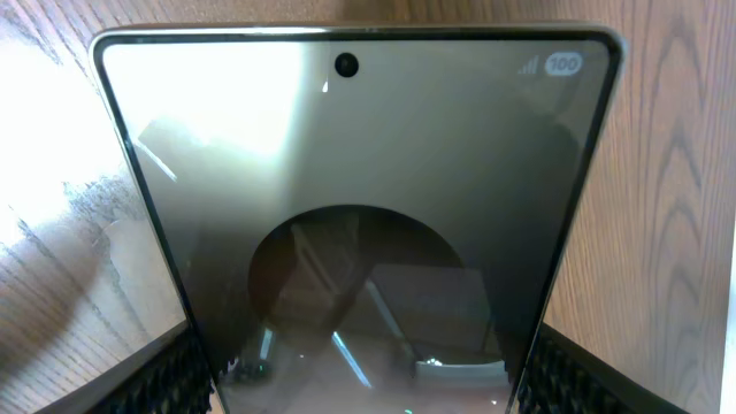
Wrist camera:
measured depth of the point at (254,239) (inches): 2.9
the point at (470,384) / the point at (146,93) distance (inches): 3.7
depth to the point at (577,259) (inches): 15.8
the point at (654,362) to the point at (12,163) straight line (inches): 30.0
viewer distance to the point at (470,384) (inches): 3.7
the point at (12,163) observed depth (inches): 7.9
the point at (577,259)–the point at (254,239) distance (inches): 16.2
depth to the point at (654,362) (inches): 21.9
